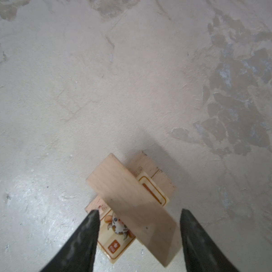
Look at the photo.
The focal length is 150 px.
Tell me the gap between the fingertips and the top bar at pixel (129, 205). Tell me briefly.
Measured from the fingertips, the top bar at pixel (129, 205) is 12 millimeters away.
